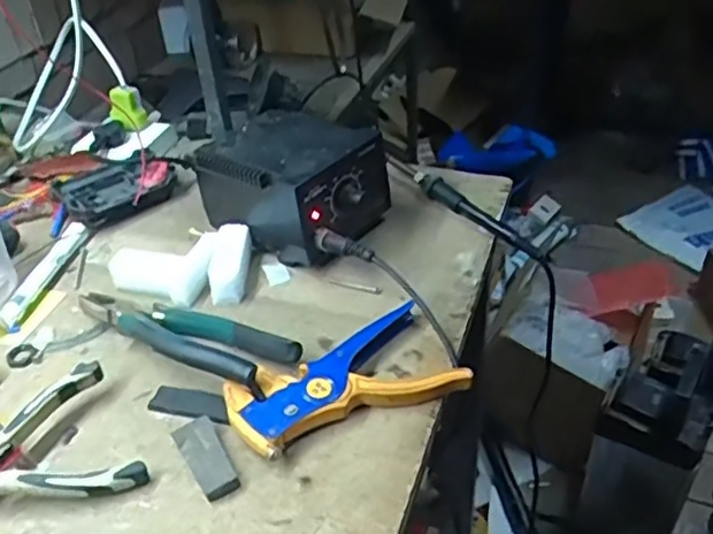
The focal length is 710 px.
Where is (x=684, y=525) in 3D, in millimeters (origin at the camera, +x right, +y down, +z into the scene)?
(562, 442, 1211)

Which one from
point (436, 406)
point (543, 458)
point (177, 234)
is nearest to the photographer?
point (436, 406)

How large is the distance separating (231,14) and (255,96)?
0.458m

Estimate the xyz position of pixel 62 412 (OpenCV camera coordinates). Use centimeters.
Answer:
(-21.6, 10.7, 51.9)

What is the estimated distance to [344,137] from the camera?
63.2 cm

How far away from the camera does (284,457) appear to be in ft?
1.562

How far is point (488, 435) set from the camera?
1.267 meters

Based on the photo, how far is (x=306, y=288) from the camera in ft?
2.017

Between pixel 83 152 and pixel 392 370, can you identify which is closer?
pixel 392 370

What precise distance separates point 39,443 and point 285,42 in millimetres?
1004

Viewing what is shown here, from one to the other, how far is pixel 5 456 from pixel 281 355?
0.196 meters

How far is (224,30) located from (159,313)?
85.4cm

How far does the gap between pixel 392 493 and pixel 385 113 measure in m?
1.602

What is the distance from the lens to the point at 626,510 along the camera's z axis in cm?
114.9

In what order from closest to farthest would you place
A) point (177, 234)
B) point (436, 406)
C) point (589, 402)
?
point (436, 406)
point (177, 234)
point (589, 402)

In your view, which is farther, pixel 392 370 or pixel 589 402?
pixel 589 402

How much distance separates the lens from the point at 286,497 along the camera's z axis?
45.5 cm

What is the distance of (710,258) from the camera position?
1.602m

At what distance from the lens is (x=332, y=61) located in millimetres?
1048

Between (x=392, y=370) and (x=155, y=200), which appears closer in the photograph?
(x=392, y=370)

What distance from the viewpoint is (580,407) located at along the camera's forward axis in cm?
116.3

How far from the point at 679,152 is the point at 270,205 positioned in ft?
6.622

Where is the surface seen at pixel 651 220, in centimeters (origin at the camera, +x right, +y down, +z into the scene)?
(78.0, -12.3, 187.1)
